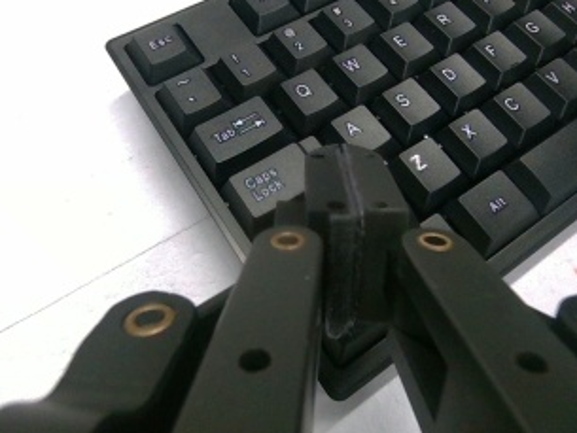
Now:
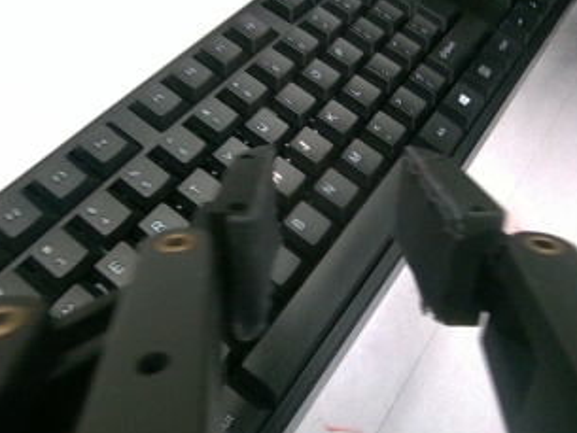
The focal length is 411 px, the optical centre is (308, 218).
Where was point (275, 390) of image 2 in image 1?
[554, 191]
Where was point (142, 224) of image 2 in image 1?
[430, 12]
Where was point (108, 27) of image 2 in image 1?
out of view
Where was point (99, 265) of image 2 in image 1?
[386, 33]
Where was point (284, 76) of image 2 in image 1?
out of view
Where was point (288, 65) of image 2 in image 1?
out of view
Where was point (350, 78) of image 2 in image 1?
out of view
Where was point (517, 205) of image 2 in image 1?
out of view
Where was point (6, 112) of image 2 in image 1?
out of view
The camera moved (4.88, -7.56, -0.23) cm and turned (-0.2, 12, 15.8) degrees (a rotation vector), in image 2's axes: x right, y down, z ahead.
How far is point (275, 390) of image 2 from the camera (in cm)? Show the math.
Match in image 1: (554, 191)
Lens distortion: small
Corrected for the turn = (554, 191) rotated by (0.2, -12, -15.8) degrees = (435, 143)
Parallax in y = 143 - 390 = -247 px
Pixels from centre = 143 - 218 = -75 px
Depth = (focal length × move down - pixels from centre × move ahead) / parallax = (411 × (-7.56) - (-75) × (-0.23)) / (-247) = (-3107.16 - 17.25) / (-247) = -3124.41 / (-247) = 12.6 cm
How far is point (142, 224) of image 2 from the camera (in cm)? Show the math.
Match in image 1: (430, 12)
Lens distortion: small
Corrected for the turn = (430, 12) rotated by (0.2, -12, -15.8) degrees = (283, 2)
Parallax in y = 2 - 224 = -222 px
Pixels from centre = 2 - 218 = -216 px
Depth = (focal length × move down - pixels from centre × move ahead) / parallax = (411 × (-7.56) - (-216) × (-0.23)) / (-222) = (-3107.16 - 49.68) / (-222) = -3156.84 / (-222) = 14.2 cm
